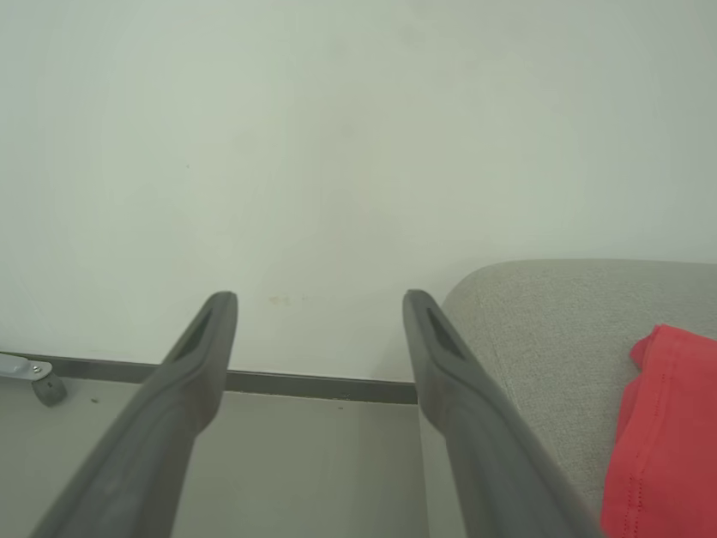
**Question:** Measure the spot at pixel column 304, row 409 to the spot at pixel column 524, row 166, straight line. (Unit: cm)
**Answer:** Close to 54.3cm.

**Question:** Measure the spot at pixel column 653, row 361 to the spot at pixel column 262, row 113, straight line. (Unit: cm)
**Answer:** Close to 48.6cm.

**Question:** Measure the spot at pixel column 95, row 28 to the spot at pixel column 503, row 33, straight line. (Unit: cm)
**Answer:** Close to 48.4cm.

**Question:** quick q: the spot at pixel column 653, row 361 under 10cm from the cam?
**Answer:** no

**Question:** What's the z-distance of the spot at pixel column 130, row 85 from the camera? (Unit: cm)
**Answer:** It's about 53.4cm away.

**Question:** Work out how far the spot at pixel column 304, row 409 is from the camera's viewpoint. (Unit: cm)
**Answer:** 76.0cm or so.

